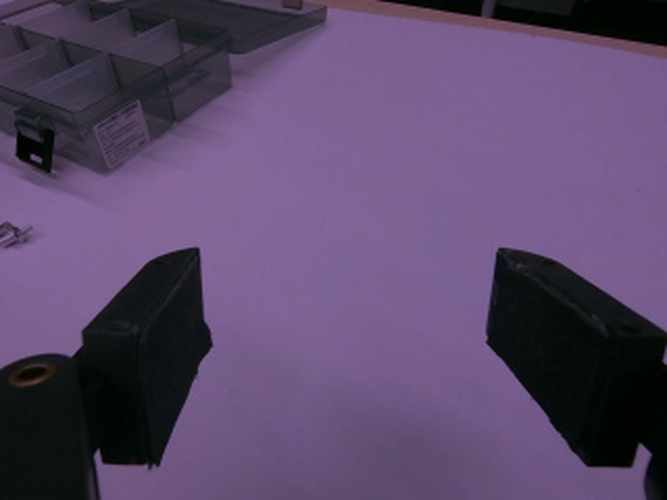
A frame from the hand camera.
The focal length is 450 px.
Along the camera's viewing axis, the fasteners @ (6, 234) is nine inches out.
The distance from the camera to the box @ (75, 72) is eleven inches.
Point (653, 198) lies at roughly ten inches from the camera.
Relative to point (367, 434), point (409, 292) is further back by two inches.
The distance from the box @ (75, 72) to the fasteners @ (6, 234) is four inches.
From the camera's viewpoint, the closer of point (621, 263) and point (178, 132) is point (621, 263).
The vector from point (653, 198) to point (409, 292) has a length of six inches.
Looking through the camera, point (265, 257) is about nine inches away.
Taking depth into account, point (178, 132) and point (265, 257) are five inches apart.
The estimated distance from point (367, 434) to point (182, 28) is twelve inches.
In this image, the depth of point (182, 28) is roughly thirteen inches.
